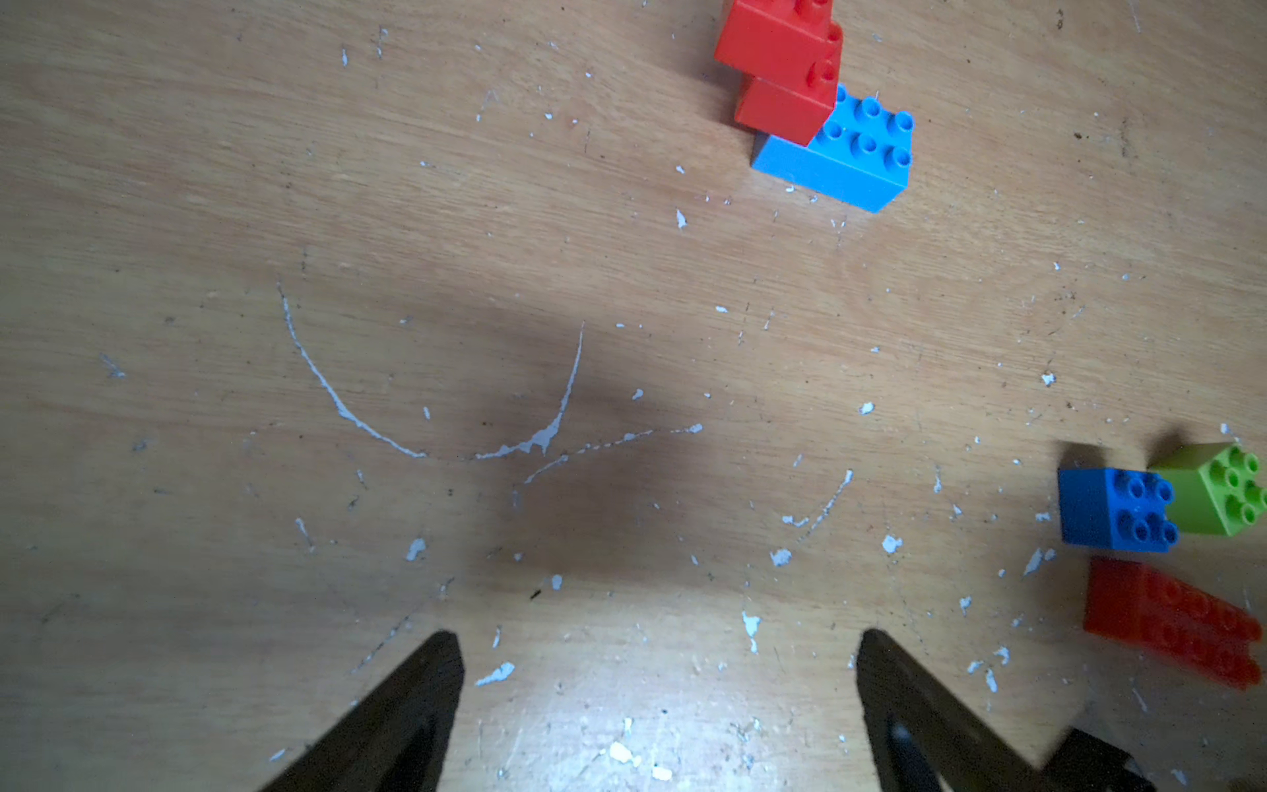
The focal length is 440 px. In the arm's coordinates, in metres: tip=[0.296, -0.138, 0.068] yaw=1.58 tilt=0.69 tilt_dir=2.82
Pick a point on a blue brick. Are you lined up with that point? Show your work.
Blue brick: pixel (855, 160)
Going straight down, the gripper lands at: (601, 587)
Gap right in the picture ~ 0.099 m
Gap up in the picture ~ 0.156 m
Picture right, in the arm's axes = (cos(yaw), sin(yaw)) = (cos(1.58), sin(1.58)) = (-0.009, 1.000)
Picture up, in the arm's axes = (-sin(yaw), cos(yaw)) = (-1.000, -0.009)
Move = gap right * picture right + gap up * picture up = 0.099 * (-0.009, 1.000) + 0.156 * (-1.000, -0.009) = (-0.157, 0.098) m
New position = tip + move = (0.296, -0.138) + (-0.157, 0.098) = (0.139, -0.040) m
Length of the move = sqrt((-0.157)**2 + 0.098**2) = 0.185 m
Lined up (within 0.02 m)? 0.185 >= 0.02, so no
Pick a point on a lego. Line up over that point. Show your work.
Lego: pixel (1145, 608)
Going straight down, the gripper lands at: (601, 587)
Gap right in the picture ~ 0.225 m
Gap up in the picture ~ -0.015 m
Picture right, in the arm's axes = (cos(yaw), sin(yaw)) = (cos(1.58), sin(1.58)) = (-0.009, 1.000)
Picture up, in the arm's axes = (-sin(yaw), cos(yaw)) = (-1.000, -0.009)
Move = gap right * picture right + gap up * picture up = 0.225 * (-0.009, 1.000) + (-0.015) * (-1.000, -0.009) = (0.013, 0.225) m
New position = tip + move = (0.296, -0.138) + (0.013, 0.225) = (0.309, 0.087) m
Length of the move = sqrt(0.013**2 + 0.225**2) = 0.225 m
Already lined up (within 0.02 m)? 0.225 >= 0.02, so no
